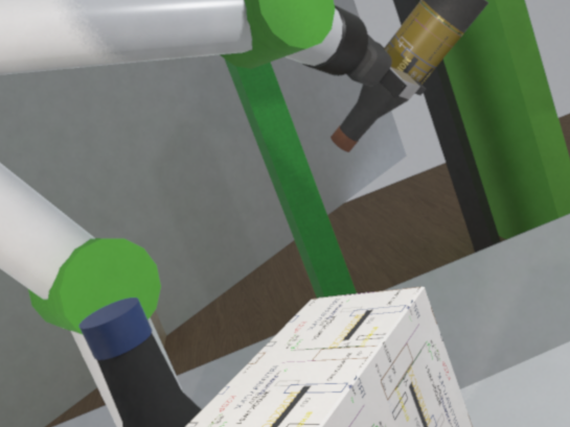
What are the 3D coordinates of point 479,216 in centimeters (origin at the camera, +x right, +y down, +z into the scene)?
(80.4, 1.3, 277.7)

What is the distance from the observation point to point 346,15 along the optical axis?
2.095 feet

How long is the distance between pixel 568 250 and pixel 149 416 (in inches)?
22.89

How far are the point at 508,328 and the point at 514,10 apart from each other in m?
1.93

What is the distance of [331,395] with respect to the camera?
0.23m

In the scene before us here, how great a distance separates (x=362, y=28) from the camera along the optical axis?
0.65m

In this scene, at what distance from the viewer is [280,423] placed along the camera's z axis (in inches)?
8.97

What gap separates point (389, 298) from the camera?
0.29 metres

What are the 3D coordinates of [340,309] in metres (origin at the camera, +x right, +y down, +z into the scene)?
(0.024, 0.042, 0.300)

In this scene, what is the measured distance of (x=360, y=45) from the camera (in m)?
0.65

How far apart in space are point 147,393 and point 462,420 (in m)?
0.15

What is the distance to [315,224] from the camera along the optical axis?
1810 millimetres

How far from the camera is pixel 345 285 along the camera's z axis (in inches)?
72.91

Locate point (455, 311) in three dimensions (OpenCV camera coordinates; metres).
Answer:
(0.183, 0.105, 0.723)

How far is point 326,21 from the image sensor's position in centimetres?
57.3
